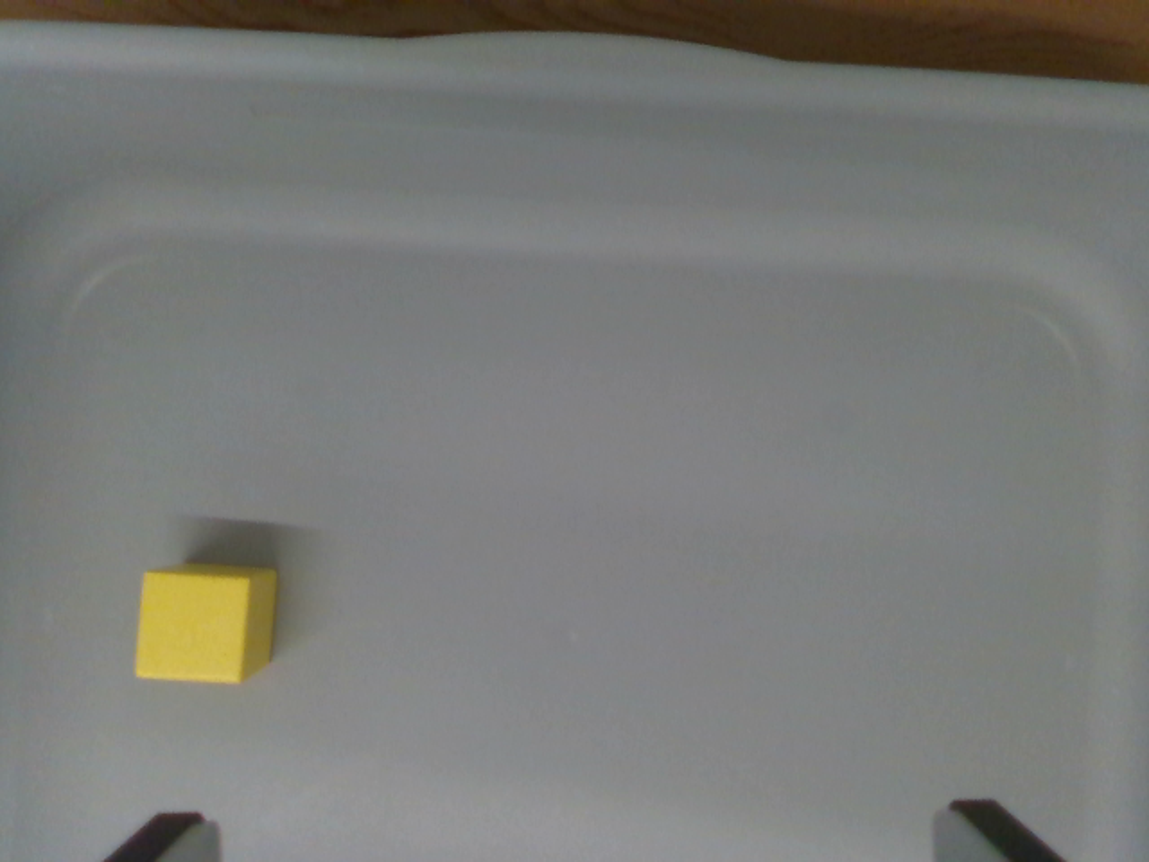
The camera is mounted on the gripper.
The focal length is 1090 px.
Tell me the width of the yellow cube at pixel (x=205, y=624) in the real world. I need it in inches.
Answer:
2.3 inches
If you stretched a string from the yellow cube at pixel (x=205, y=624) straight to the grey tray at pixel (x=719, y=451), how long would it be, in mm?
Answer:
235 millimetres
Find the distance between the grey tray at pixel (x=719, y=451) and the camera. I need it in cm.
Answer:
50.6 centimetres
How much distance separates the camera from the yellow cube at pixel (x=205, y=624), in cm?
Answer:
45.5 centimetres
